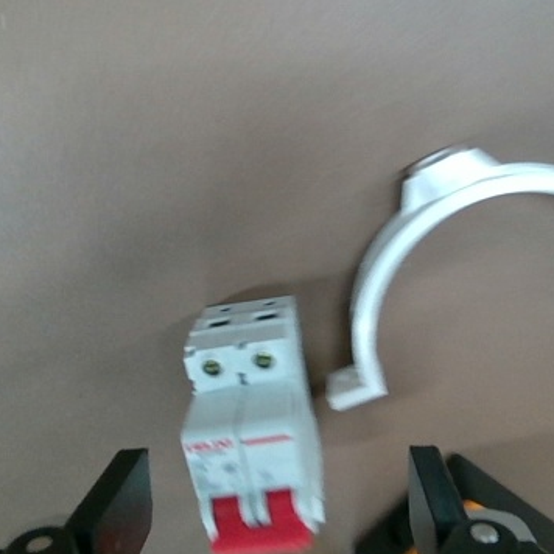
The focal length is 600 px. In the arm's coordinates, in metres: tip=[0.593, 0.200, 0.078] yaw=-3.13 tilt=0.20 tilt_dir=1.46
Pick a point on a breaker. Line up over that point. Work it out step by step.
Breaker: pixel (249, 428)
Spot straight below the gripper: (284, 417)
Gap right in the image: about -0.011 m
Gap up in the image: about -0.003 m
Image right, in the arm's axes = (cos(yaw), sin(yaw)) = (cos(-3.13), sin(-3.13)) = (-1.000, -0.012)
Image up, in the arm's axes = (-sin(yaw), cos(yaw)) = (0.012, -1.000)
Move = gap right * image right + gap up * image up = -0.011 * (-1.000, -0.012) + (-0.003) * (0.012, -1.000) = (0.011, 0.003) m
Target = tip + move = (0.593, 0.200) + (0.011, 0.003) = (0.604, 0.203) m
Length of the move = sqrt(0.011^2 + 0.003^2) = 0.011 m
Lined up to begin with (within 0.02 m)? 0.011 < 0.02, so yes
